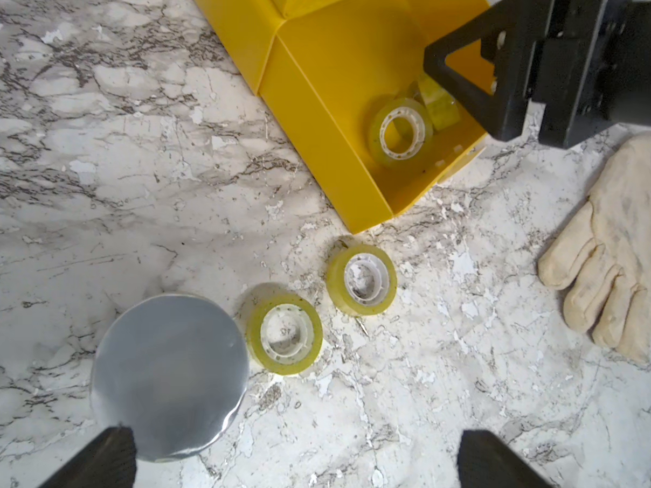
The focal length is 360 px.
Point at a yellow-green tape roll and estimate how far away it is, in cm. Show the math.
Location: (361, 273)
Edges: (327, 286), (396, 274)
Size in pixels = √((396 - 327)² + (286 - 274)²) = 70 px
Physical size ≈ 5.1 cm
Depth = focal length × physical size / size in pixels = 360 × 5.1 / 70 = 26.2 cm
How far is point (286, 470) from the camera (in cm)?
23.0
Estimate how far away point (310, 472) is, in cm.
23.4
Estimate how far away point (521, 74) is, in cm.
17.2
